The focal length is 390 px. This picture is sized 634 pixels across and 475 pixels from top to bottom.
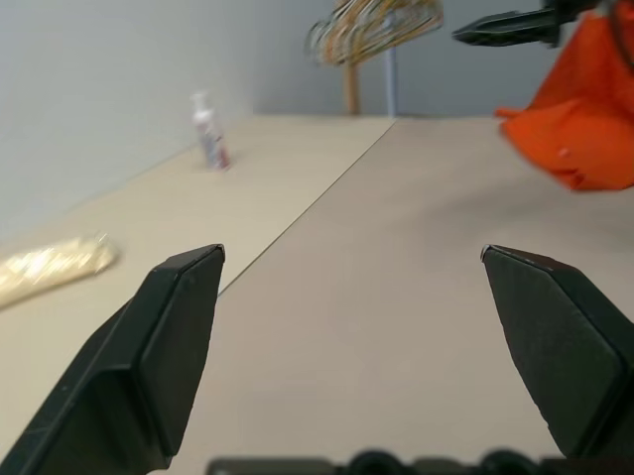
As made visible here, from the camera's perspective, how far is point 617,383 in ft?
0.20

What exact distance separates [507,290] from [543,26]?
0.32 metres

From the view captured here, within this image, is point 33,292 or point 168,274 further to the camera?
point 33,292

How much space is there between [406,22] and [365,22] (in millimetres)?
126

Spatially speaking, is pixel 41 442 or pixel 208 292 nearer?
pixel 41 442

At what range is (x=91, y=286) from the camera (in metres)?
0.43

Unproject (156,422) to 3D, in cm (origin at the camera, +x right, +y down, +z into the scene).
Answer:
(-2.7, 3.2, 6.6)

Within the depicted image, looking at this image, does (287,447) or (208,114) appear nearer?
(287,447)

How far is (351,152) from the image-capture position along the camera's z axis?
685mm

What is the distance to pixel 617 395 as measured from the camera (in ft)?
0.20

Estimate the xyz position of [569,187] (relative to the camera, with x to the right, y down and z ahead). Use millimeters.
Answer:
(308, -61, 474)

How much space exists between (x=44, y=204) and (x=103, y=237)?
5.41 inches

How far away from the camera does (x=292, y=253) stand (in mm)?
432

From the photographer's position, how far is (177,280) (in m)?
0.08

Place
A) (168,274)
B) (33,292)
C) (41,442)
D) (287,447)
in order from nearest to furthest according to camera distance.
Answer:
(41,442), (168,274), (287,447), (33,292)

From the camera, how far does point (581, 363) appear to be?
6.7 centimetres

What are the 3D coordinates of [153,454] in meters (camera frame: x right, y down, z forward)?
(-0.029, 0.039, 0.069)

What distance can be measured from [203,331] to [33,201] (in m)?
0.62

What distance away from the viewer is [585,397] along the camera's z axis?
66mm

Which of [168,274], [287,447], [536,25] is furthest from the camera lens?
[536,25]

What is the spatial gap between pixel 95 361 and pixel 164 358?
0.41 inches

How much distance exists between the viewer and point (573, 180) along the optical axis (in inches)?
18.70
